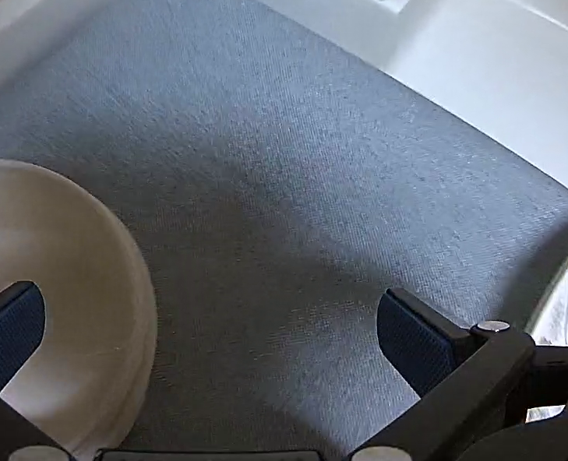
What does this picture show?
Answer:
A robot gripper's dark fingers are above a grey-blue fabric-like surface with a pale rounded object on the left, part of a white object on the right and a white border at the top.
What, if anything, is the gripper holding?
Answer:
The gripper isn't holding anything.
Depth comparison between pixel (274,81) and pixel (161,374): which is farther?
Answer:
pixel (274,81)
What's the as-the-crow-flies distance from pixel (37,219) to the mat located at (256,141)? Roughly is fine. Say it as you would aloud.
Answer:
four inches
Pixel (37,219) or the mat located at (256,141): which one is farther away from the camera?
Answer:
the mat located at (256,141)
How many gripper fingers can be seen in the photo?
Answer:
Two gripper fingers can be seen.
